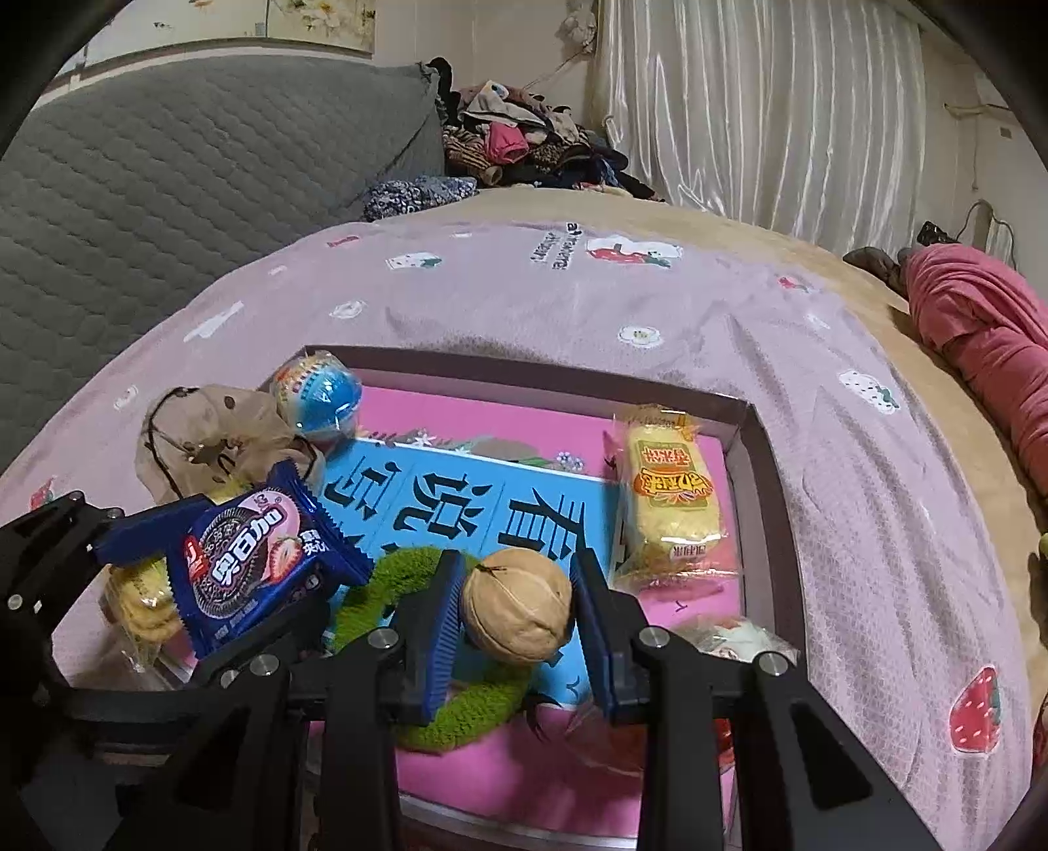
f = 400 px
Would the yellow cake packet near [668, 497] need a longer hook than the walnut to pull it in to the camera?
Answer: yes
With one ping from a sonar on the camera, would it pick up the echo off the yellow cake packet near [668, 497] after the one off the walnut?
Answer: yes
